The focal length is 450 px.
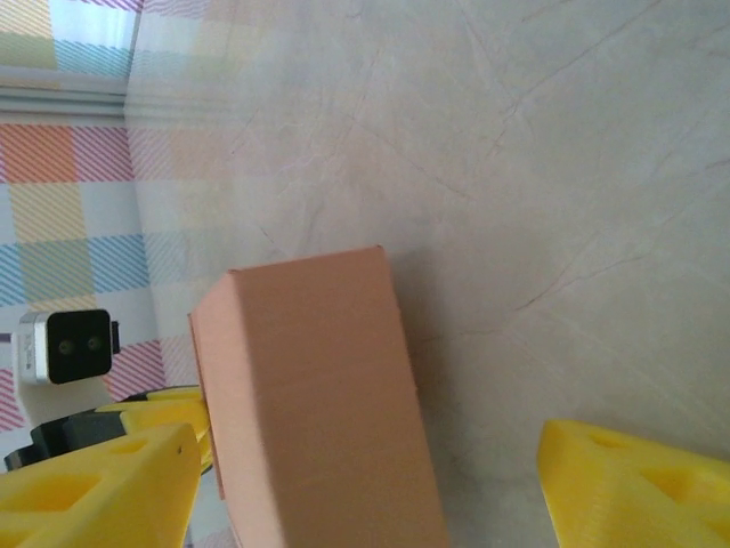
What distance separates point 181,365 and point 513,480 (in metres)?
0.485

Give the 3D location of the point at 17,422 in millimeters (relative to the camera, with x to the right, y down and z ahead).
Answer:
(-485, 209, 629)

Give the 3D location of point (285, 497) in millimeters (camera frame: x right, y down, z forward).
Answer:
(-16, 47, 94)

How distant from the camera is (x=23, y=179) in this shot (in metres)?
0.651

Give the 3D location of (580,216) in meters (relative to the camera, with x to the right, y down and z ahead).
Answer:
(0.044, -0.012, 0.089)

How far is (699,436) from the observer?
0.250ft

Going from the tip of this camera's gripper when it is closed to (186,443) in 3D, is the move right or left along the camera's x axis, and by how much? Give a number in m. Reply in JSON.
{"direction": "left", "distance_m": 0.036}

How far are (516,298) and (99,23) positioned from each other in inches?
23.41

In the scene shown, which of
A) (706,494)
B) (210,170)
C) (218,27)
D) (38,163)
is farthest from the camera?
(38,163)

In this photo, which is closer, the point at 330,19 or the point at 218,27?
the point at 330,19

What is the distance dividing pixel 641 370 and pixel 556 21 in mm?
70

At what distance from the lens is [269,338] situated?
9.8 cm

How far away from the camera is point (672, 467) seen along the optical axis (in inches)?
2.74

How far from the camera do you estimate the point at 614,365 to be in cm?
8.7

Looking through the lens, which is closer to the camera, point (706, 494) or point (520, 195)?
point (706, 494)

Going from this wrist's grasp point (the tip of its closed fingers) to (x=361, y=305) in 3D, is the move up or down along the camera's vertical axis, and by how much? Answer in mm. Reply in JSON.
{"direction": "up", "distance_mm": 28}

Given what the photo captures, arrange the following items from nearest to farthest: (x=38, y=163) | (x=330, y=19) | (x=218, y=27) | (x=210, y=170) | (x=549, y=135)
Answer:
(x=549, y=135) → (x=330, y=19) → (x=218, y=27) → (x=210, y=170) → (x=38, y=163)

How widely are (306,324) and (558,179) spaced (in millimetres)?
62

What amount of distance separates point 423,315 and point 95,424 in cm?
18.3

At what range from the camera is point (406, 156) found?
0.432ft

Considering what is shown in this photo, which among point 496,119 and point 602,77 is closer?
point 602,77

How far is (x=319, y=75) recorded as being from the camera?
0.549 ft

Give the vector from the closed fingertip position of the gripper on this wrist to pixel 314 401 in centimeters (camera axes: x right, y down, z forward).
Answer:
(-1.2, -0.7, 0.6)

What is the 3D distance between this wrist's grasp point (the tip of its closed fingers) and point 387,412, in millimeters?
12

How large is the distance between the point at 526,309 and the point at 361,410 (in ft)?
0.146

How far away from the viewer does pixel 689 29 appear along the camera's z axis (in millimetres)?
70

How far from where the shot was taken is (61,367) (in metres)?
0.257
